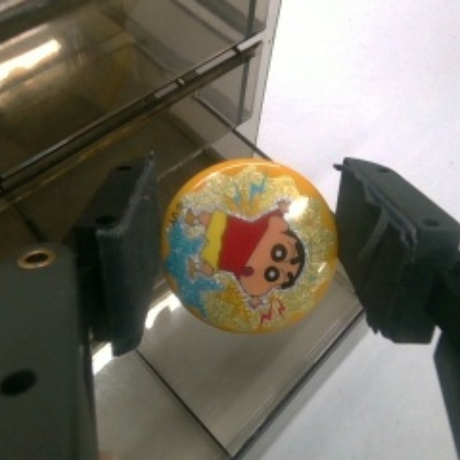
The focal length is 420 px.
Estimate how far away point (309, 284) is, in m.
0.105
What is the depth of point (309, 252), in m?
0.104
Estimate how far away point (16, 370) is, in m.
0.054
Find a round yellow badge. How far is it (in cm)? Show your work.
Location: (250, 225)
Edge pixels: (161, 246), (336, 246)
Apparent size = 336 - 161 = 175 px
True size: about 4.5 cm
Distance = focal length * true size / apparent size = 420 * 4.5 / 175 = 10.8 cm
